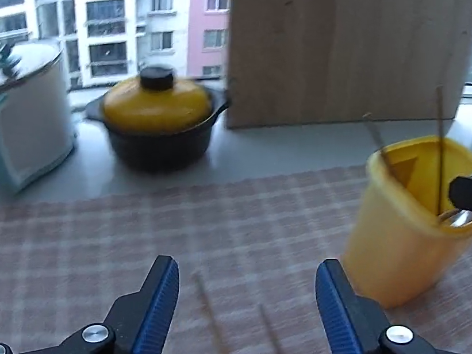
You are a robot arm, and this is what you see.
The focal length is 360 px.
**If the camera were level and pointing due south, would the yellow lid be toward the west or east?**
east

**If this image were split down the middle into two tiles, which tile would lack the part of the yellow tub at pixel (x=398, y=253), left or right?**
left

